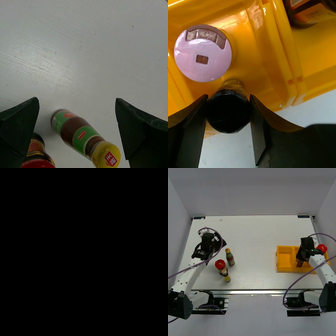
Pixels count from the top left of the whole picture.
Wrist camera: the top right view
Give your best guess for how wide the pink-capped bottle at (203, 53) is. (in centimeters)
Roughly 4.6 centimeters

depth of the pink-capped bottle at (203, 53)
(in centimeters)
Roughly 11.4 centimeters

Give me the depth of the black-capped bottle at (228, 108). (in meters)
Roughly 0.122 meters

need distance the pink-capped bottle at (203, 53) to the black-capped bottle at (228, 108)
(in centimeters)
Roughly 5.0 centimeters

